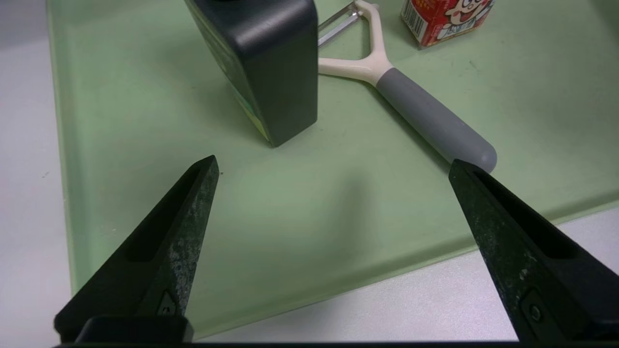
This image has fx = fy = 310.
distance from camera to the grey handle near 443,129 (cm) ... 18.1
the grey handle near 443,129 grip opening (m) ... 0.022
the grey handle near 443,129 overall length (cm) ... 8.5
